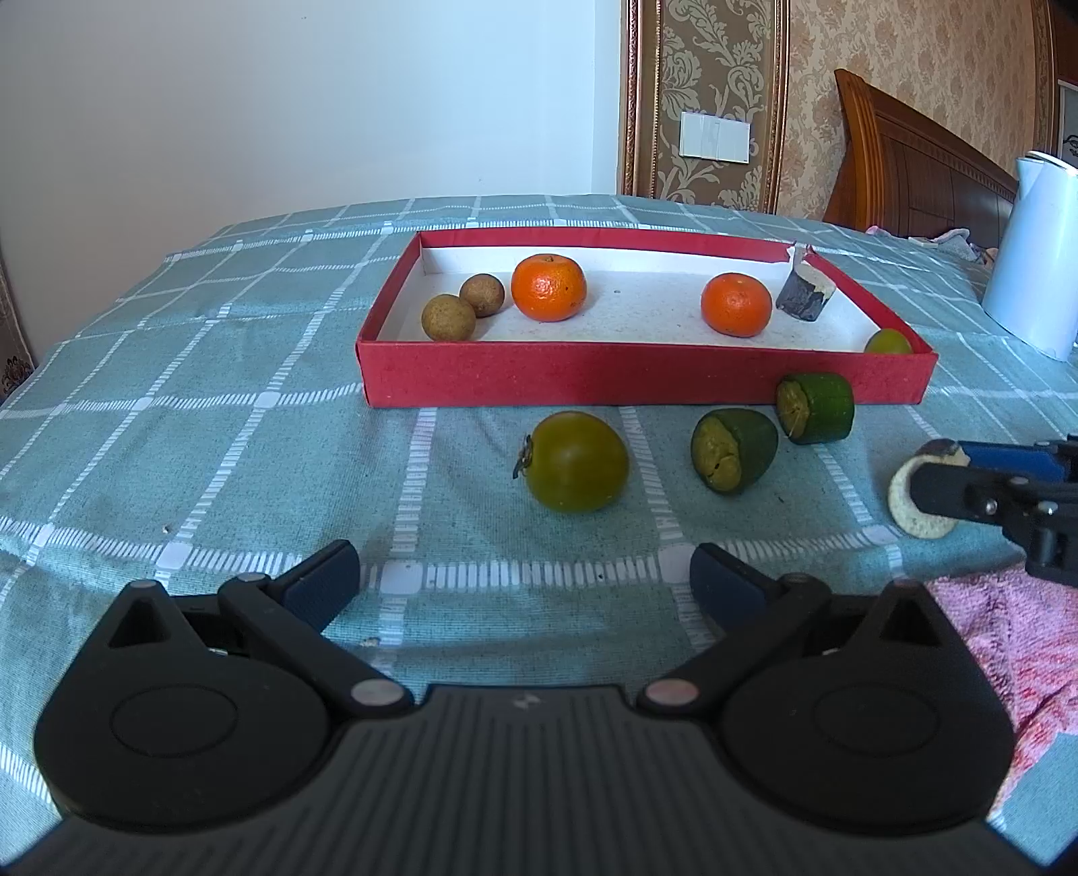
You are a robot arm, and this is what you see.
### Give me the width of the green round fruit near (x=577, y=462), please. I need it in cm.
roughly 3.4 centimeters

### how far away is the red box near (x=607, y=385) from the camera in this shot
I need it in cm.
roughly 22.0 centimeters

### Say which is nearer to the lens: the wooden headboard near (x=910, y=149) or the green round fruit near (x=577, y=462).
the green round fruit

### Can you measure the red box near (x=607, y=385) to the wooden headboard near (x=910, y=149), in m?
roughly 1.444 meters

